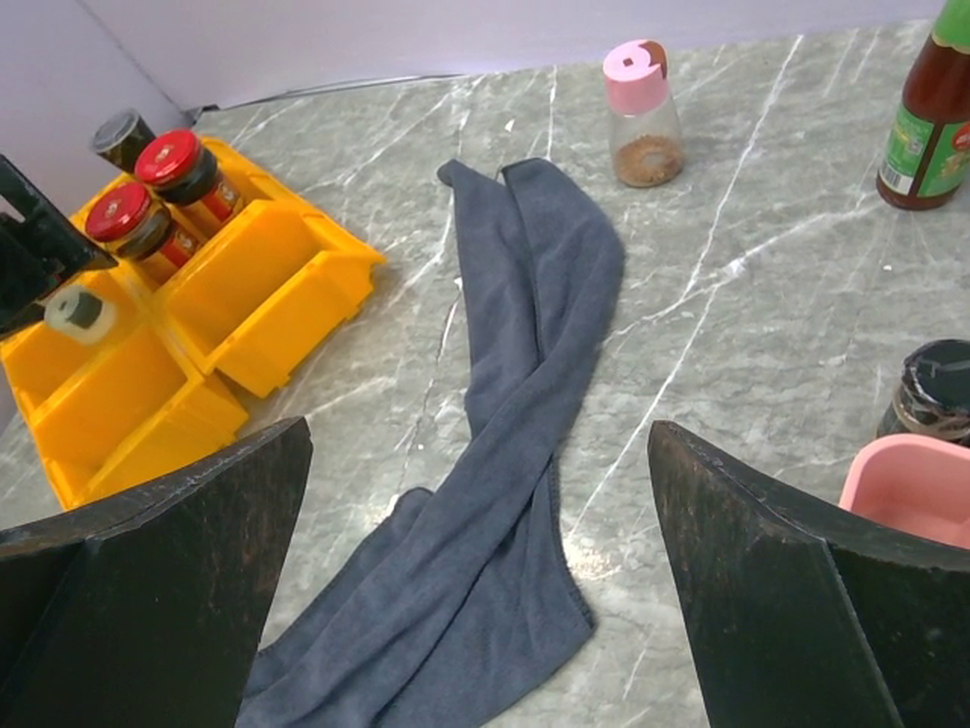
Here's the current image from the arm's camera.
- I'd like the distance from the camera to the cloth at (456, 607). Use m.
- 0.392 m
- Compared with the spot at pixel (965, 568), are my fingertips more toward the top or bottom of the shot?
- top
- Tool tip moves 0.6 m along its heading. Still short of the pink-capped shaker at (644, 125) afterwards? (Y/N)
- N
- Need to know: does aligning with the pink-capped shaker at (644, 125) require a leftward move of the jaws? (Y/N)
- N
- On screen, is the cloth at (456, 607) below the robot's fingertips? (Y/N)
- Y
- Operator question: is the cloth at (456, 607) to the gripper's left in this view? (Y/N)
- Y
